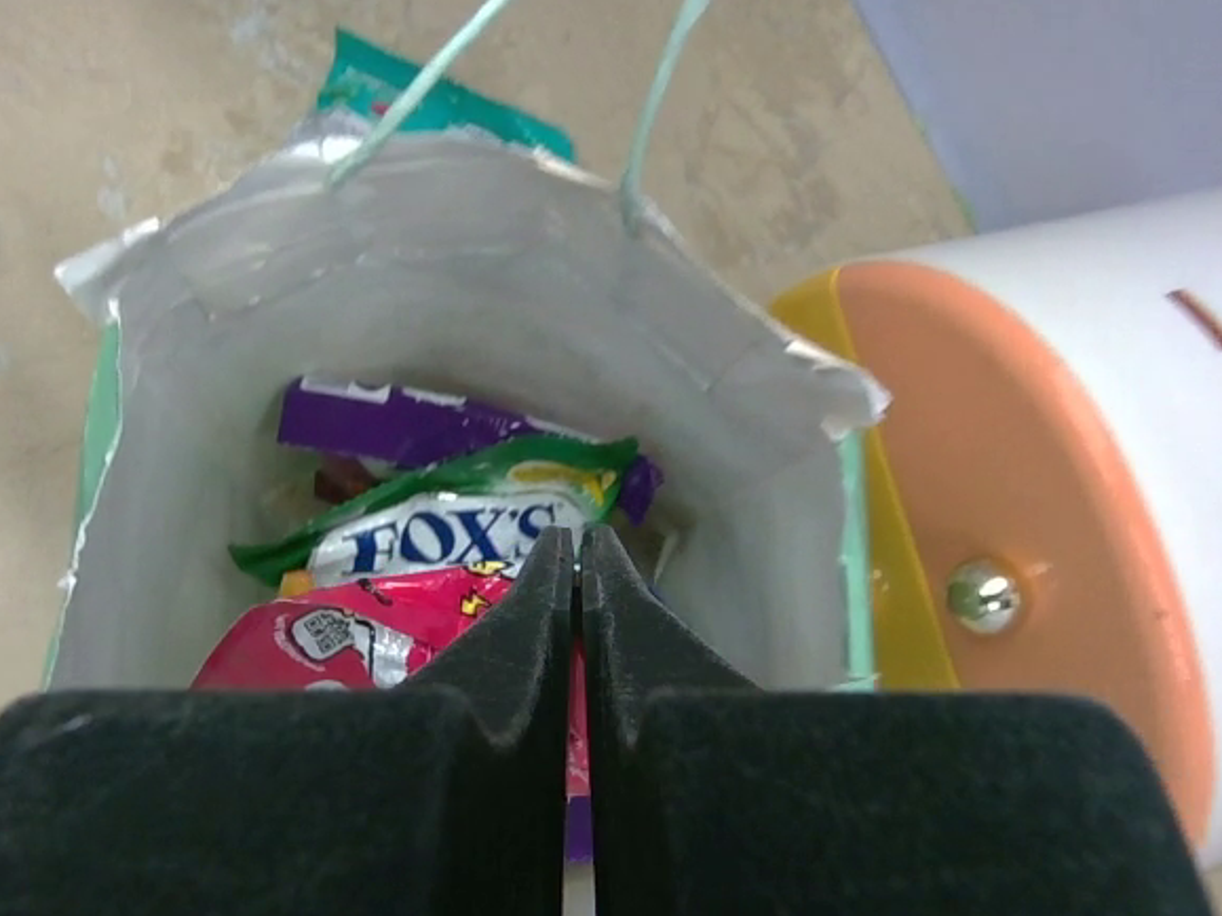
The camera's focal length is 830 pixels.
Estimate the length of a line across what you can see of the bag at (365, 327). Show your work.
Actual size ≈ 14.0 cm
Edge pixels: (106, 327), (777, 327)
Size in pixels = 777 - 106 = 671 px
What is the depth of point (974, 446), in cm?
23.7
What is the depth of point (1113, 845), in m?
0.031
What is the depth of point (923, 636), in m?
0.276
